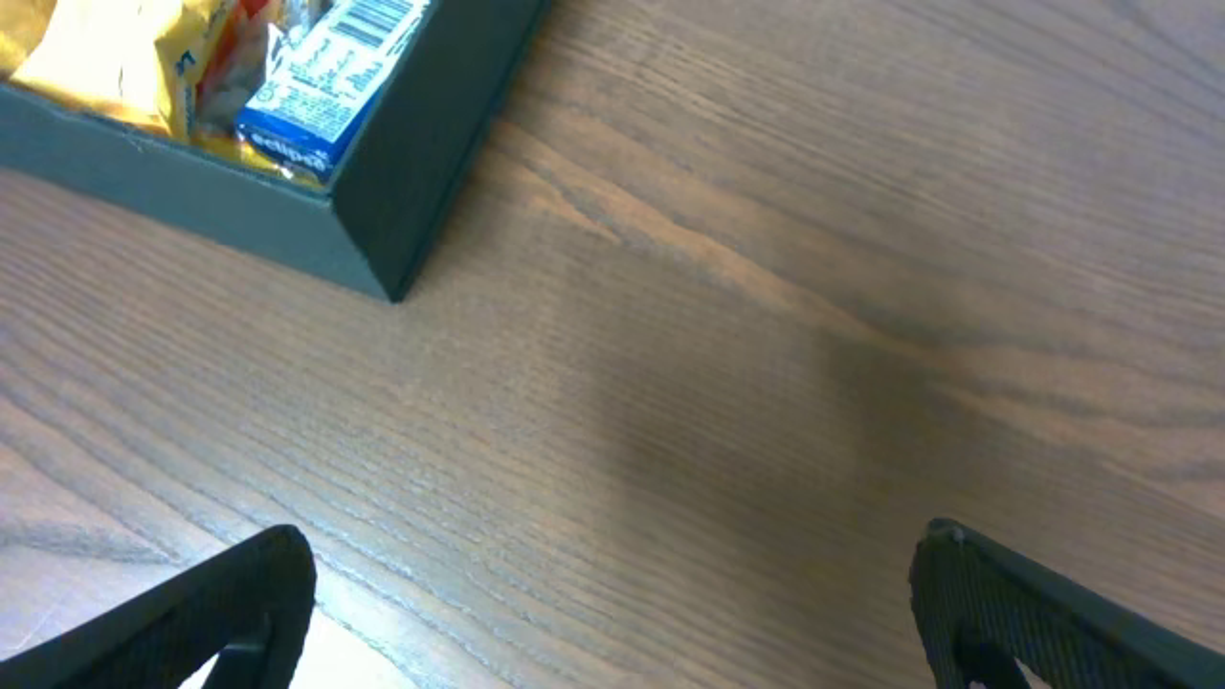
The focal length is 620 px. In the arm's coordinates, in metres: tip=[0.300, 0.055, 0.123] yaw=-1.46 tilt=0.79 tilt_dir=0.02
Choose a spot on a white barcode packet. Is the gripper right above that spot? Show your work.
White barcode packet: at (299, 117)
Spot straight below the gripper: (573, 571)
Error right in the picture ≈ -0.090 m
Error up in the picture ≈ 0.130 m
Picture right, in the arm's axes = (cos(yaw), sin(yaw)) = (cos(-1.46), sin(-1.46)) = (0.111, -0.994)
Picture up, in the arm's axes = (-sin(yaw), cos(yaw)) = (0.994, 0.111)
Move = error right × picture right + error up × picture up = -0.090 × (0.111, -0.994) + 0.130 × (0.994, 0.111) = (0.119, 0.104) m
New position = tip + move = (0.300, 0.055) + (0.119, 0.104) = (0.419, 0.159) m
Length of the move = √(0.119² + 0.104²) = 0.158 m
Lined up (within 0.02 m)? 0.158 ≥ 0.02, so no
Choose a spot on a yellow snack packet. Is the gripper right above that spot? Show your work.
Yellow snack packet: at (121, 58)
Spot straight below the gripper: (573, 571)
Error right in the picture ≈ -0.142 m
Error up in the picture ≈ 0.142 m
Picture right, in the arm's axes = (cos(yaw), sin(yaw)) = (cos(-1.46), sin(-1.46)) = (0.111, -0.994)
Picture up, in the arm's axes = (-sin(yaw), cos(yaw)) = (0.994, 0.111)
Move = error right × picture right + error up × picture up = -0.142 × (0.111, -0.994) + 0.142 × (0.994, 0.111) = (0.125, 0.157) m
New position = tip + move = (0.300, 0.055) + (0.125, 0.157) = (0.425, 0.212) m
Length of the move = √(0.125² + 0.157²) = 0.201 m
Lined up (within 0.02 m)? 0.201 ≥ 0.02, so no
